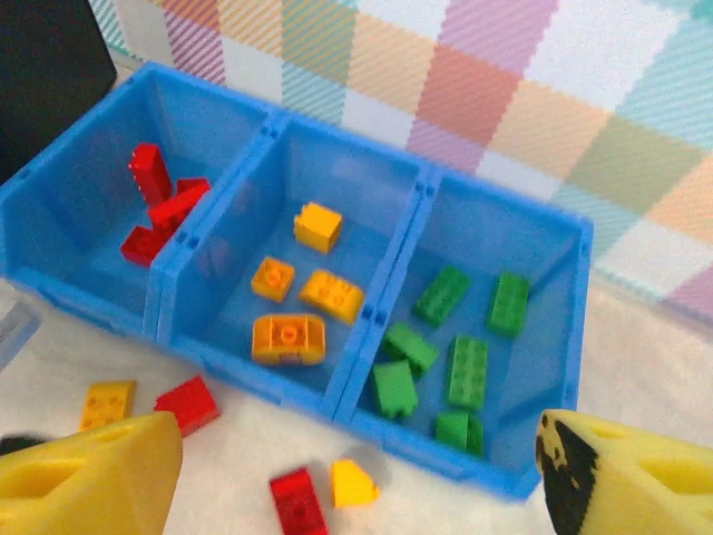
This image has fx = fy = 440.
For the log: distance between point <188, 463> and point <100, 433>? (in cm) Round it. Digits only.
31
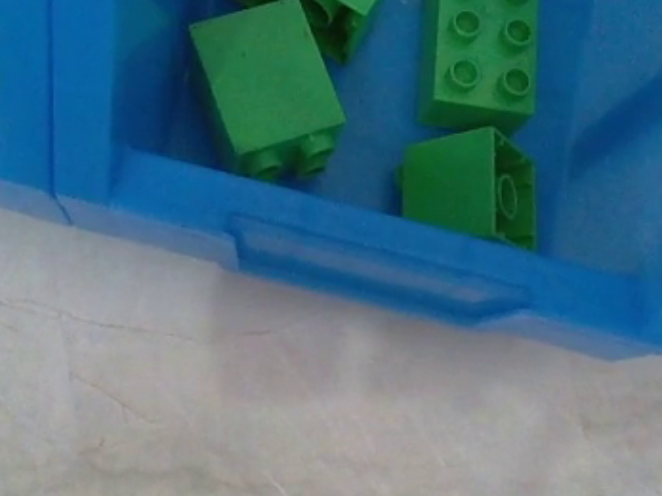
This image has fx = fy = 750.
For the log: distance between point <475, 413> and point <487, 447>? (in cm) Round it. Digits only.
1
